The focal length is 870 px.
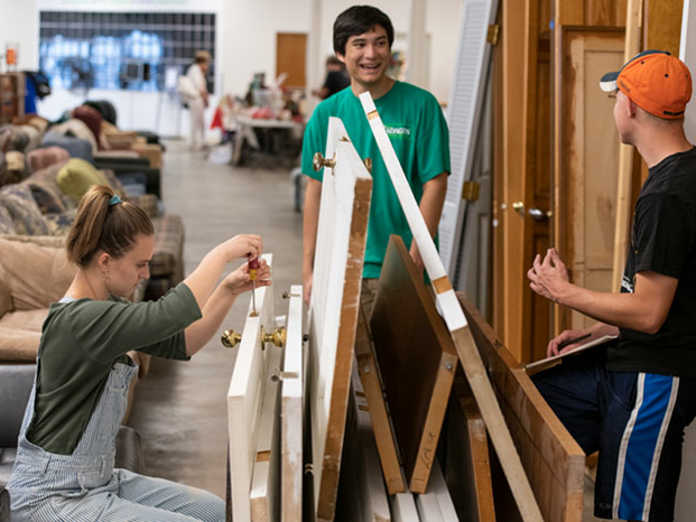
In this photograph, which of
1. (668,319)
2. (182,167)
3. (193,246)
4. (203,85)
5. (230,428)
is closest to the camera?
(230,428)

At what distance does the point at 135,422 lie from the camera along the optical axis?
4.54 m

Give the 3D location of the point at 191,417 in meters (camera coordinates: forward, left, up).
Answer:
(4.62, 0.83, -0.83)

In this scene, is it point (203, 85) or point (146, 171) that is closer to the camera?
point (146, 171)

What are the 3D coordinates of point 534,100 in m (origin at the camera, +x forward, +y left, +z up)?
(4.15, -0.89, 0.77)

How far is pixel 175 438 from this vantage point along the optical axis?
431 centimetres

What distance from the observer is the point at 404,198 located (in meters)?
1.62

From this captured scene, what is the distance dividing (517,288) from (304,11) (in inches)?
761

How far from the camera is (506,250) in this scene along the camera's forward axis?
425 centimetres

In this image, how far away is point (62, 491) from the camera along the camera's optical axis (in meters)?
2.10

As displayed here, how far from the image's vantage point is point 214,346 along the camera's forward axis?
5.84 m

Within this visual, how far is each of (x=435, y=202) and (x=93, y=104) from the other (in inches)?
446

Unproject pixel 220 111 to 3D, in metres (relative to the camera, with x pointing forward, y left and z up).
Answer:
(20.24, 2.96, 3.47)

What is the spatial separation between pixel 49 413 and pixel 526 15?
3034mm

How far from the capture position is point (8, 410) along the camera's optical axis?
3.10m

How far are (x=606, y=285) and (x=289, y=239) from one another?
644cm

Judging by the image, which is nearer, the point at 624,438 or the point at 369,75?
the point at 624,438

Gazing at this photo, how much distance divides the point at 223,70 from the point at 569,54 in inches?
779

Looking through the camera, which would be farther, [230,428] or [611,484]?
[611,484]

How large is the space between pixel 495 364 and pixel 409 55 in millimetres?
5688

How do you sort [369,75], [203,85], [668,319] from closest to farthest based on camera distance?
[668,319]
[369,75]
[203,85]

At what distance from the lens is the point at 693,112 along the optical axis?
8.59 feet

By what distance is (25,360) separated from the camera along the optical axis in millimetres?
3203
